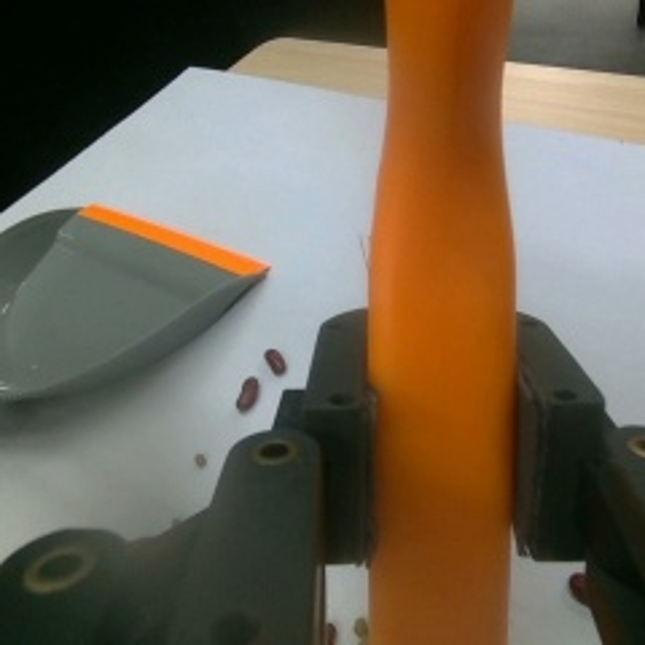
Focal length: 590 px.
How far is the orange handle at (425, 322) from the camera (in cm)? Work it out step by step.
Physical size: about 2.1 cm
Endpoints: (372, 322), (514, 322)
Size in the image = 514 - 372 = 142 px
Distance from the camera = focal length * physical size / size in the image = 590 * 2.1 / 142 = 8.7 cm
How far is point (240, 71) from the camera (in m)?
0.553
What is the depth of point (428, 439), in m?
0.083
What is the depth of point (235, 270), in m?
0.334
